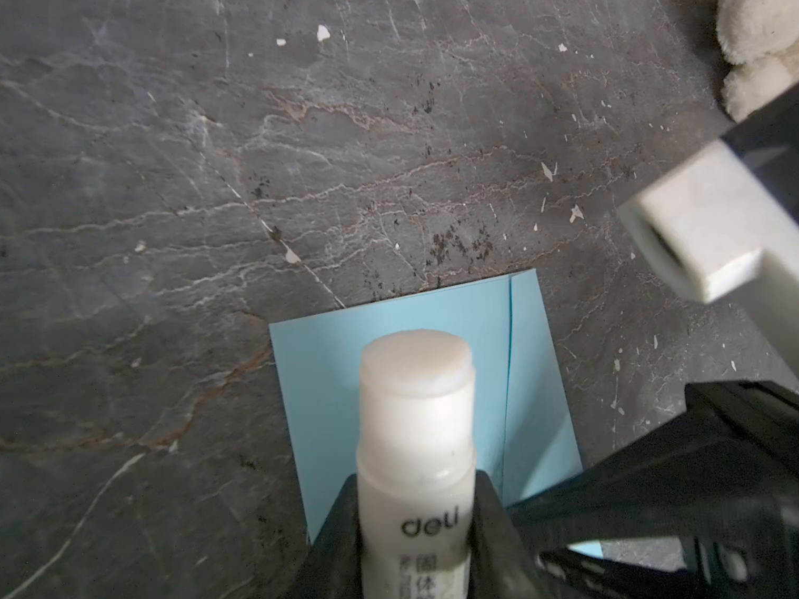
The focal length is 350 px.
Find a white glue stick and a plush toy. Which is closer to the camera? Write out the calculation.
White glue stick: pixel (416, 456), depth ≈ 6.3 cm
Plush toy: pixel (781, 35), depth ≈ 24.0 cm
Comparison: 6.3 < 24.0
Answer: white glue stick
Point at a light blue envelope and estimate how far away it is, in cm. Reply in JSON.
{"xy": [493, 311], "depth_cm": 14.1}
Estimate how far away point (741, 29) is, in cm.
23.8
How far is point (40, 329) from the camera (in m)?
0.080
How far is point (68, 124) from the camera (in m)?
0.089
